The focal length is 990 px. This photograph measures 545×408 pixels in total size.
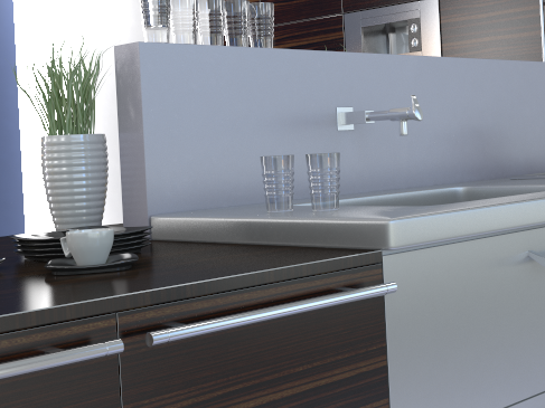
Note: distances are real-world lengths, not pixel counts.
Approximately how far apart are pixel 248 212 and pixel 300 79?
579mm

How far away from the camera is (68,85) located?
2309 mm

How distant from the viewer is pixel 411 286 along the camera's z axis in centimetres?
181

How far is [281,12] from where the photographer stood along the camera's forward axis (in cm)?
680

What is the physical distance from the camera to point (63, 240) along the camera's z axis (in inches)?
69.9

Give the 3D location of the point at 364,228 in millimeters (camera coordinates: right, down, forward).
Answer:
(165, 44, 1785)

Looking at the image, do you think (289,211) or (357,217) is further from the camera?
(289,211)

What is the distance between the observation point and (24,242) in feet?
6.50

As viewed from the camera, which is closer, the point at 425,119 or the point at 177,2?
the point at 177,2

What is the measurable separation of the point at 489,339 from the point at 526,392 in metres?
0.18

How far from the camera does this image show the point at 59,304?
1.35 m

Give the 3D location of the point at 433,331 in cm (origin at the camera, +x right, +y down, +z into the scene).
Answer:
(30, 24, 185)

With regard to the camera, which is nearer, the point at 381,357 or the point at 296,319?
the point at 296,319

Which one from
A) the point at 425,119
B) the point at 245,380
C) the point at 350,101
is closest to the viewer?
the point at 245,380

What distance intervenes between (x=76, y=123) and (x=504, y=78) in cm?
147

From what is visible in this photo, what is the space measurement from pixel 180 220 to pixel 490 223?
68 cm

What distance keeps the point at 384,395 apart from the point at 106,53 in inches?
281

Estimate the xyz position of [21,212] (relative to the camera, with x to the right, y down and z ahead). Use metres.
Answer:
(-2.19, 0.07, 9.11)

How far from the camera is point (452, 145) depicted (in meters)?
3.01

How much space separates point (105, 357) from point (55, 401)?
0.09 metres

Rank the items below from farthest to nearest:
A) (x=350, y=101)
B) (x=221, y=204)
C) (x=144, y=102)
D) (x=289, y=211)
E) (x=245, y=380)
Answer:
1. (x=350, y=101)
2. (x=221, y=204)
3. (x=144, y=102)
4. (x=289, y=211)
5. (x=245, y=380)

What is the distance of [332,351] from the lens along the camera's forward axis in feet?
5.50

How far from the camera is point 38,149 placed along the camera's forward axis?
31.1ft
